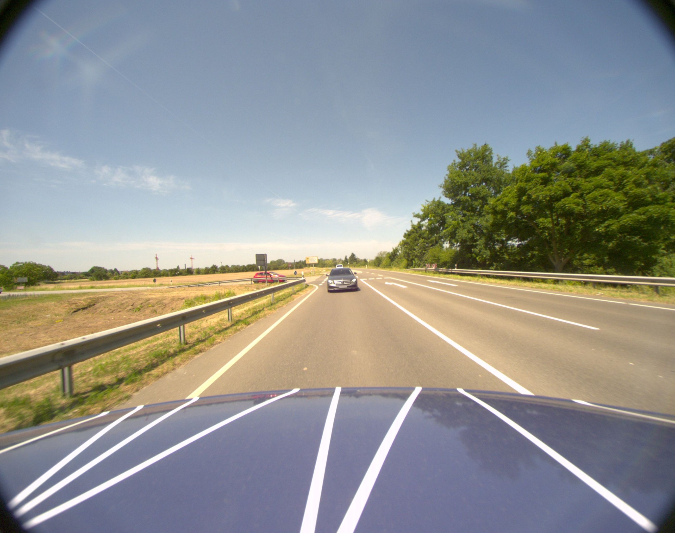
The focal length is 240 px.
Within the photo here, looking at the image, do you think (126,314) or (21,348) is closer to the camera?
(21,348)

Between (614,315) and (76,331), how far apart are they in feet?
95.0

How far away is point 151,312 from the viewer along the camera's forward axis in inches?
833

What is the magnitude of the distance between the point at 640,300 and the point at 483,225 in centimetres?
1363

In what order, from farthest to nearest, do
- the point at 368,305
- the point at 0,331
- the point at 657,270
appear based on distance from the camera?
1. the point at 0,331
2. the point at 657,270
3. the point at 368,305

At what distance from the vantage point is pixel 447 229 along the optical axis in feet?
78.5

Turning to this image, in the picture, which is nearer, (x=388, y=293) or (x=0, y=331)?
(x=388, y=293)

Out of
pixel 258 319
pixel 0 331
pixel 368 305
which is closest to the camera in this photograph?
pixel 258 319

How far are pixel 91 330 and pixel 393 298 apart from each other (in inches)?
857

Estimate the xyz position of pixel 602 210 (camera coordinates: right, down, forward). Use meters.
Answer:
(12.36, -2.77, 11.13)

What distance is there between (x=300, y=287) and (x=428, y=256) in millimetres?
24853

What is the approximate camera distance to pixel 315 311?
918cm

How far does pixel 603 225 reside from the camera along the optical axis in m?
12.9

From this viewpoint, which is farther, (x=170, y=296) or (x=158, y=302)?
(x=170, y=296)

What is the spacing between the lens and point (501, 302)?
9229 millimetres

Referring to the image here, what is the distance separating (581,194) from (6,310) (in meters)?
42.8

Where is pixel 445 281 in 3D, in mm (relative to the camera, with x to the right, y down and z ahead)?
(8653, 1004, 19286)

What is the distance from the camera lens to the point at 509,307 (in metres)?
8.26

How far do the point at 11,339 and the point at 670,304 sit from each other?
1323 inches

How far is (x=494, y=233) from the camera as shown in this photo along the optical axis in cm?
2035

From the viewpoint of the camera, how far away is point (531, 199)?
1343cm

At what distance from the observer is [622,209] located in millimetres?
10621

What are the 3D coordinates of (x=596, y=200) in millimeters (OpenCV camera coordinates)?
(12384, -3297, 11393)
